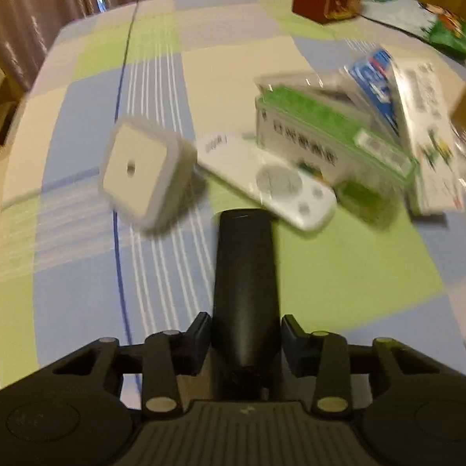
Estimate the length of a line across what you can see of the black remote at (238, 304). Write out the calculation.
True span ≈ 3.4 cm
Opposite edges: (213, 304), (278, 304)
Span in the image = 278 − 213 = 65 px
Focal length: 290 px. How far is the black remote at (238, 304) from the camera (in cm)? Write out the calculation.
Distance = focal length × true span ÷ span in the image = 290 × 3.4 ÷ 65 = 15.2 cm
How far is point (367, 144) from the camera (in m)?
0.159
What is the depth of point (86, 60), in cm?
28.7
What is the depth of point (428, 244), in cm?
19.2
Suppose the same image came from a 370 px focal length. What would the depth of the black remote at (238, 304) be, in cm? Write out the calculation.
Distance = focal length × true span ÷ span in the image = 370 × 3.4 ÷ 65 = 19.4 cm
